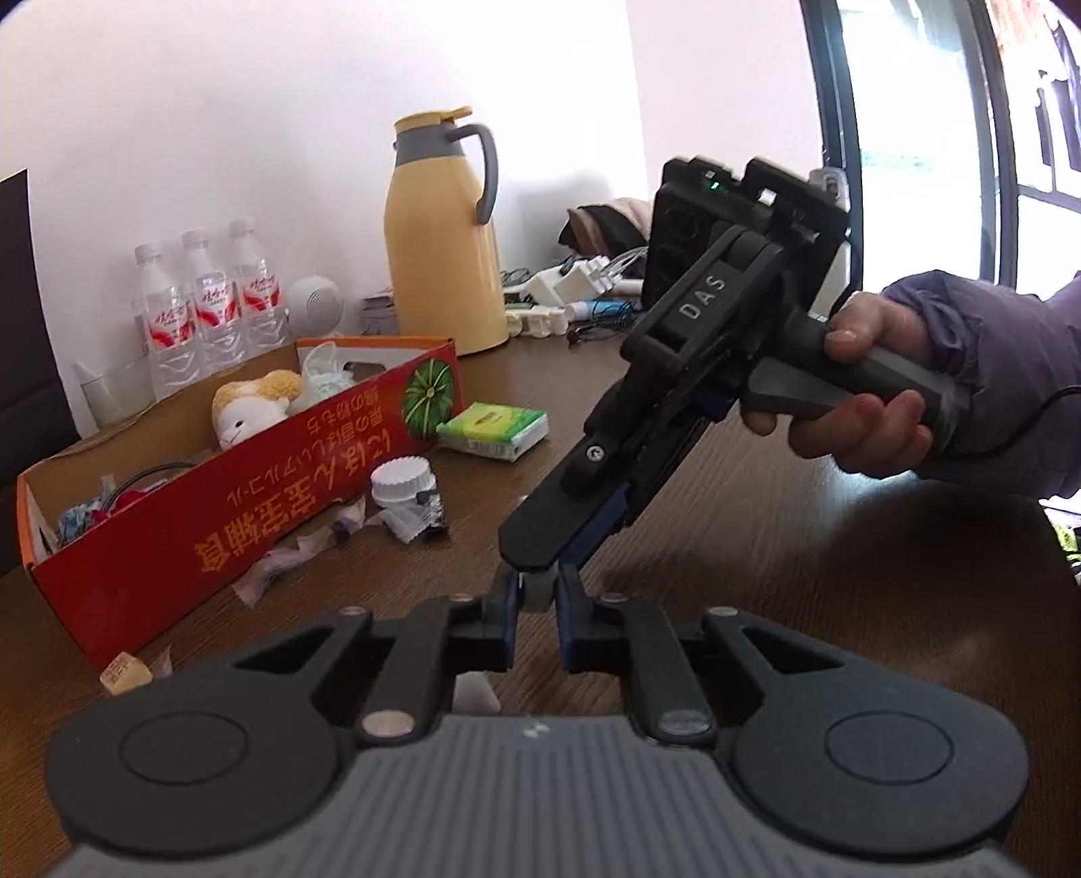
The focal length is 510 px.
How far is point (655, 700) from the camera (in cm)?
6.6
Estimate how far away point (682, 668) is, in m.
0.074
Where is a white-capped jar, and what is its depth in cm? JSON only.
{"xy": [402, 481], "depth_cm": 29.4}
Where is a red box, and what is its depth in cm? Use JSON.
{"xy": [223, 500], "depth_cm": 22.8}
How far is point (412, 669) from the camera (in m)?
0.074
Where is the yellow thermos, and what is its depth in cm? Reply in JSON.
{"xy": [442, 236], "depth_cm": 54.4}
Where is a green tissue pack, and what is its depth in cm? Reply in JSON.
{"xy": [492, 429], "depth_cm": 34.3}
